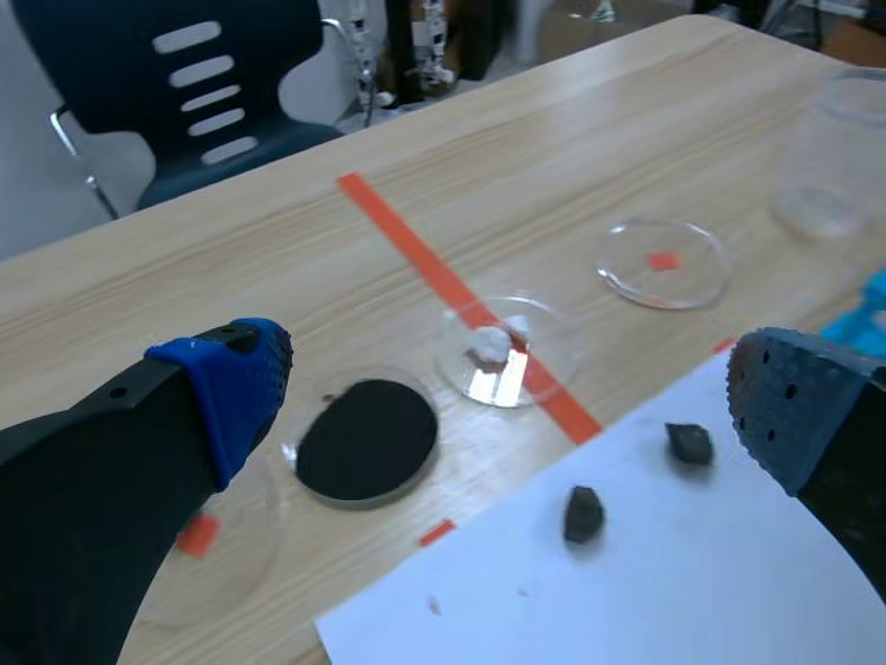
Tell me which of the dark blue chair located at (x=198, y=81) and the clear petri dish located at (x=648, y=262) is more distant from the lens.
The dark blue chair is more distant.
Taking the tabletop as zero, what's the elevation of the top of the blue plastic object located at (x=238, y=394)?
Its top is 21.1 cm up.
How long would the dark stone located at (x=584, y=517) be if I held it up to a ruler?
My estimate is 2.7 cm.
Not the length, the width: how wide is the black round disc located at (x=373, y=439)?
8.1 cm, roughly.
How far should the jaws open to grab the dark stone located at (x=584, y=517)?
Looks like 1.8 cm.
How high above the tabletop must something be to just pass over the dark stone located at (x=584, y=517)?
Its top is 2.1 cm up.
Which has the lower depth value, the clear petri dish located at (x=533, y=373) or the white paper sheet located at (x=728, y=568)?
The white paper sheet is nearer.
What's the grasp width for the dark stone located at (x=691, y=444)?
roughly 2.2 cm
